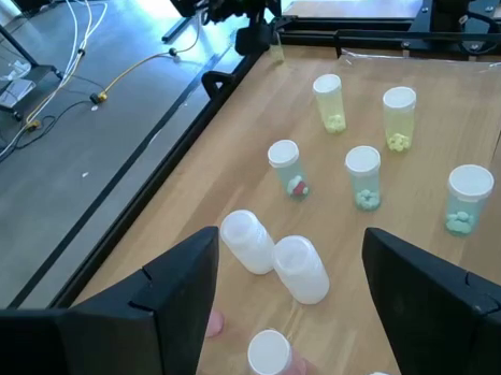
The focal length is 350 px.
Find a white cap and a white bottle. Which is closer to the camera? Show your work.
White cap: at (472, 179), depth ≈ 23.3 cm
White bottle: at (245, 236), depth ≈ 26.7 cm
Depths: 23.3 < 26.7
Answer: white cap
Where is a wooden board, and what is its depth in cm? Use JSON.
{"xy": [224, 181], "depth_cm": 58.6}
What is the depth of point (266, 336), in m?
0.22
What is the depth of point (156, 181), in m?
0.62
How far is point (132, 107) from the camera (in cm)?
245.9
